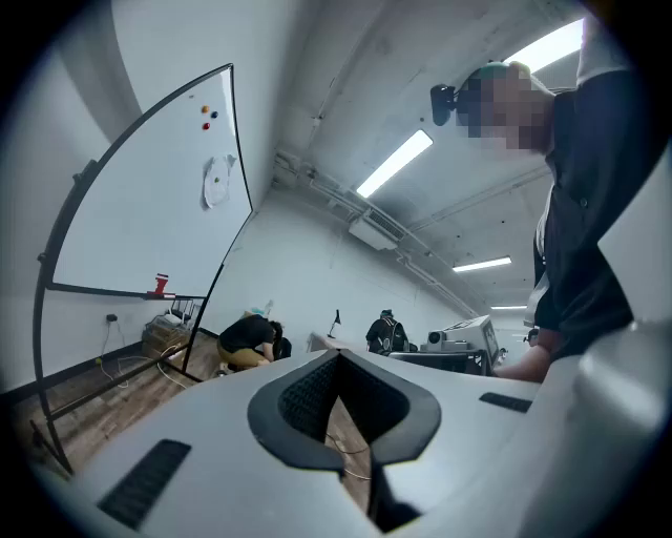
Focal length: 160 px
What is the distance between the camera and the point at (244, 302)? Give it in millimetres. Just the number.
2467
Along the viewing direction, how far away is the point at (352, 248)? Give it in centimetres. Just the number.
345.0
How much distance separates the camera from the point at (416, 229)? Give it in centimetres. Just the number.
293.9
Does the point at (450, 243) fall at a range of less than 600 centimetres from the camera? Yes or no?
yes
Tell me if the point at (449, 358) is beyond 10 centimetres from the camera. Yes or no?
yes
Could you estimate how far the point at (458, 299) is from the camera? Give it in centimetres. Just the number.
423.0
